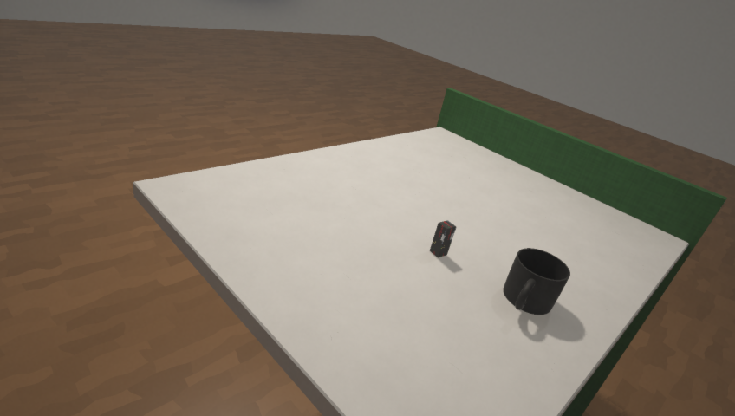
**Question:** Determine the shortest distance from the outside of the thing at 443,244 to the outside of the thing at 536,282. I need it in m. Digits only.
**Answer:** 0.093

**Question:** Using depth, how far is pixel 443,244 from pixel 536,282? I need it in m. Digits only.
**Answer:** 0.143

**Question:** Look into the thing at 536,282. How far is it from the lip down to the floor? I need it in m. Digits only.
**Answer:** 0.058

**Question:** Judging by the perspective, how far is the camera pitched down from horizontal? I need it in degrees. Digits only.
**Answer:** 29

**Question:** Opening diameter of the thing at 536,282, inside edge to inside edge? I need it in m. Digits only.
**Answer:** 0.067

